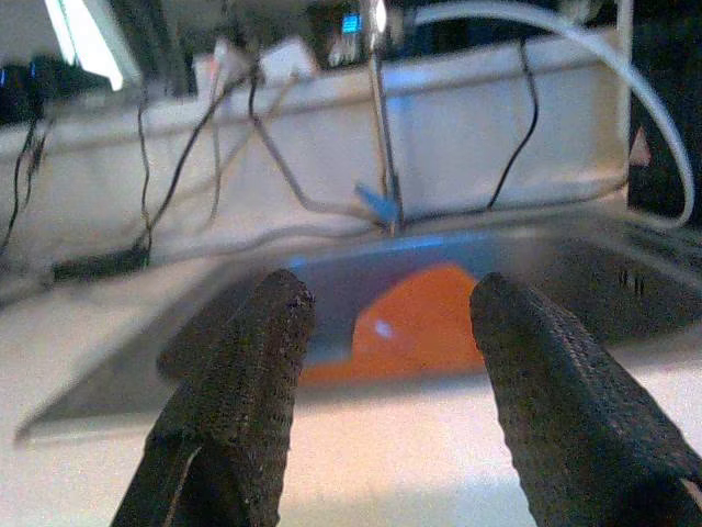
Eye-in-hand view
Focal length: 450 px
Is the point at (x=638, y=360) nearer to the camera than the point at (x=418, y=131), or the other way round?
the point at (x=638, y=360)
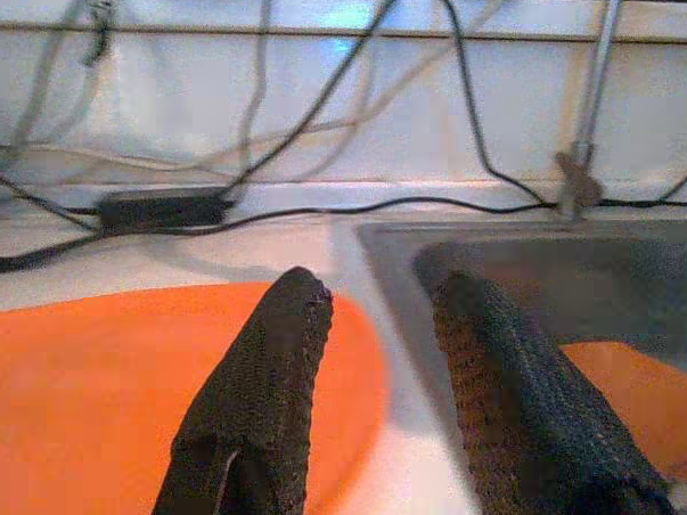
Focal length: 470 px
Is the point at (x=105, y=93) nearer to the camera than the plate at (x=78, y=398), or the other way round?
the plate at (x=78, y=398)
